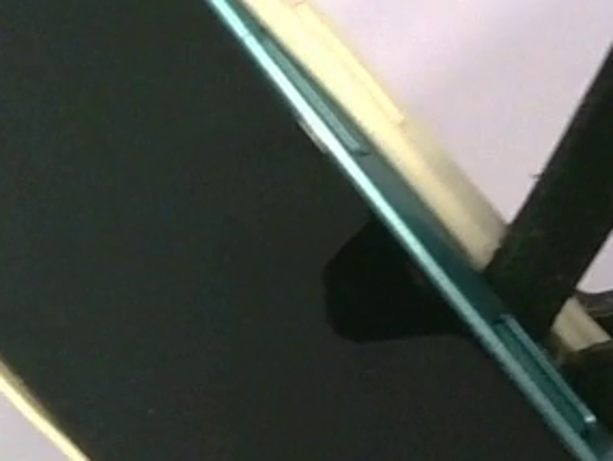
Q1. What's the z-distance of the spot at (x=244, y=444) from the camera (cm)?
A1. That's 13.0 cm.

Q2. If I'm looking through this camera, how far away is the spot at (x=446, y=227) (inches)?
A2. The spot at (x=446, y=227) sits about 4.2 in away.

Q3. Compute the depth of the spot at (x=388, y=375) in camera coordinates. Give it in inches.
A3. Around 4.5 in.

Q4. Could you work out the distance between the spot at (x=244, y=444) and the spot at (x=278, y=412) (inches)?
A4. They're about 0.4 in apart.

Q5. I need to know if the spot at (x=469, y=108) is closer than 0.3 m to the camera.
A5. No

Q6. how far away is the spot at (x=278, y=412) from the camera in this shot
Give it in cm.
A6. Roughly 12.4 cm.

